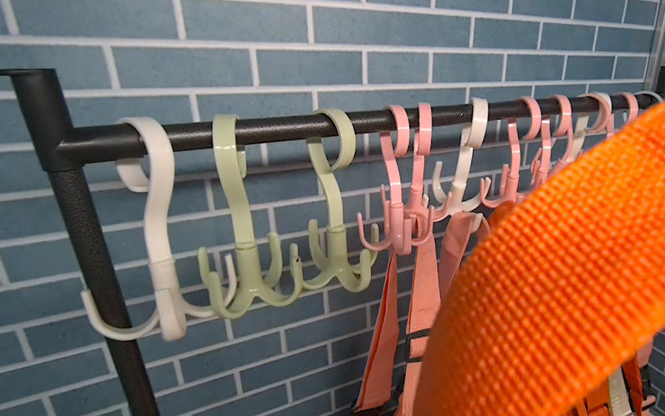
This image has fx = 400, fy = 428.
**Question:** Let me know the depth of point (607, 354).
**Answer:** 5.4 centimetres

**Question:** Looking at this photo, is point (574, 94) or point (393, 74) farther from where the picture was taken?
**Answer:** point (574, 94)

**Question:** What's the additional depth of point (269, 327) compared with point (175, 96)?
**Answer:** 11.3 centimetres

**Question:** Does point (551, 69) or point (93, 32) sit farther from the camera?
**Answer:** point (551, 69)

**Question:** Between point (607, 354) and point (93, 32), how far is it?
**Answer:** 46.8 centimetres

